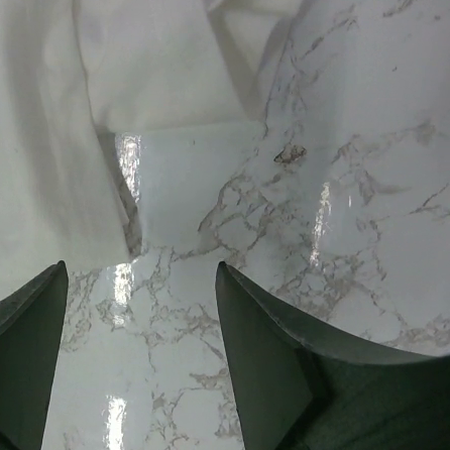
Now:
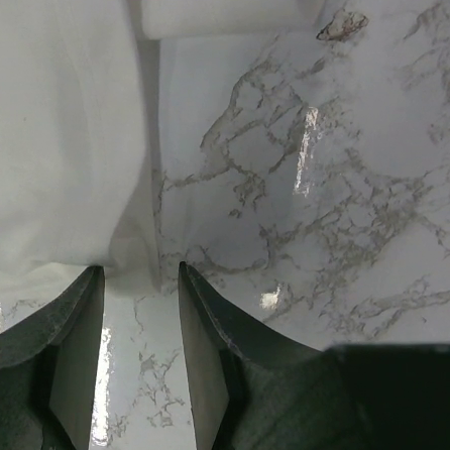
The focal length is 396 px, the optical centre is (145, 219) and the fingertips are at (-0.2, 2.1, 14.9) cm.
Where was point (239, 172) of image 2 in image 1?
[226, 249]
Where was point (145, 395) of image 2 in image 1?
[156, 430]
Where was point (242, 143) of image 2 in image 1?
[227, 229]
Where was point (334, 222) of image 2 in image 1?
[297, 287]
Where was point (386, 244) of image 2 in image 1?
[336, 304]
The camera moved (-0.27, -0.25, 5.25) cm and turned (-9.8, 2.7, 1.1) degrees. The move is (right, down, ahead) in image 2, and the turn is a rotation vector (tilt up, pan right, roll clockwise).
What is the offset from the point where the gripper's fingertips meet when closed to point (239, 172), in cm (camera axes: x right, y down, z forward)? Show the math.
Match in image 1: (226, 249)
Lens distortion: small
Without the rotation = (226, 249) rotated by (9.8, -2.7, -1.1) degrees = (207, 180)
Parallax in x = 207 - 239 = -32 px
Pixels from centre = 207 - 145 = 62 px
Depth = (focal length · move right - pixels from centre · move ahead) / parallax = (396 · (-0.27) - 62 · 5.25) / (-32) = (-106.92 - 325.5) / (-32) = -432.42 / (-32) = 13.5 cm
Right of the camera = (x - centre x) · depth / focal length = (239 - 145) · 13.5 / 396 = 3.2 cm
Down from the camera = (y - centre y) · depth / focal length = (172 - 219) · 13.5 / 396 = -1.6 cm
Offset = (right, down, depth) - fingertips = (3.2, -1.6, 13.5) - (-0.2, 2.1, 14.9) = (3.4, -3.7, -1.4) cm
Between the fingers? no
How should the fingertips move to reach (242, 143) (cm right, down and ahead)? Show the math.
Match in image 1: (227, 229)
Lens distortion: small
Without the rotation = (227, 229) rotated by (9.8, -2.7, -1.1) degrees = (208, 160)
Parallax in x = 208 - 242 = -34 px
Pixels from centre = 208 - 145 = 63 px
Depth = (focal length · move right - pixels from centre · move ahead) / parallax = (396 · (-0.27) - 63 · 5.25) / (-34) = (-106.92 - 330.75) / (-34) = -437.67 / (-34) = 12.9 cm
Right of the camera = (x - centre x) · depth / focal length = (242 - 145) · 12.9 / 396 = 3.2 cm
Down from the camera = (y - centre y) · depth / focal length = (143 - 219) · 12.9 / 396 = -2.5 cm
Offset = (right, down, depth) - fingertips = (3.2, -2.5, 12.9) - (-0.2, 2.1, 14.9) = (3.4, -4.6, -2.0) cm
Between the fingers? no
